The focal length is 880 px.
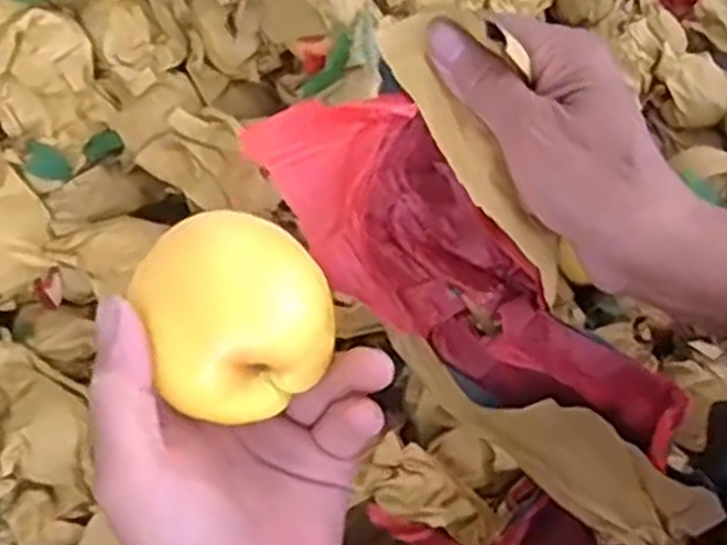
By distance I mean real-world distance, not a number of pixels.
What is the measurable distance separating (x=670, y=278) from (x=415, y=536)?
1.286 ft

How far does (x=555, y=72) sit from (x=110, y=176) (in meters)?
0.59

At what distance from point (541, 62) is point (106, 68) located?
0.57 metres

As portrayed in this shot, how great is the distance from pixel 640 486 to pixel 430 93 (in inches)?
7.24

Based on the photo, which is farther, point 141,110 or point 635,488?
point 141,110

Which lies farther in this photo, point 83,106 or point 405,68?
point 83,106

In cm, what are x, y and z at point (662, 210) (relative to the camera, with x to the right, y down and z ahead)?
(10.1, -2.1, 28.6)

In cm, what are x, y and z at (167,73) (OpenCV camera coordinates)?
(-16.3, -17.0, 78.8)

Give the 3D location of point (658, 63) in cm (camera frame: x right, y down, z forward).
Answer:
(26.3, -18.8, 75.8)

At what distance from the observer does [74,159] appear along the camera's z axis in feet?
2.64

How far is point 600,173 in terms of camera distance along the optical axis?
0.953ft

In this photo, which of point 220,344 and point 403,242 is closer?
point 220,344

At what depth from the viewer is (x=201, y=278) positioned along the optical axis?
297mm

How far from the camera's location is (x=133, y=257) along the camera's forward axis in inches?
31.02

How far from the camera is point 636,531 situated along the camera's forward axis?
35.2 cm

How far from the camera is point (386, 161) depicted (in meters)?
0.34

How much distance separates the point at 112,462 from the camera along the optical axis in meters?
0.28

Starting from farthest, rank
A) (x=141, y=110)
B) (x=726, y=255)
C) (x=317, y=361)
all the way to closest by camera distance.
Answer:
(x=141, y=110)
(x=317, y=361)
(x=726, y=255)

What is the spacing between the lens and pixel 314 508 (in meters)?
0.33

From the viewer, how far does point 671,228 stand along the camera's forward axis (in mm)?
285

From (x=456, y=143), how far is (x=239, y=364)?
0.357 feet

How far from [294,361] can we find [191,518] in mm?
60

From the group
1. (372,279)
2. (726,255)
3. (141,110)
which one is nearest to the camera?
(726,255)
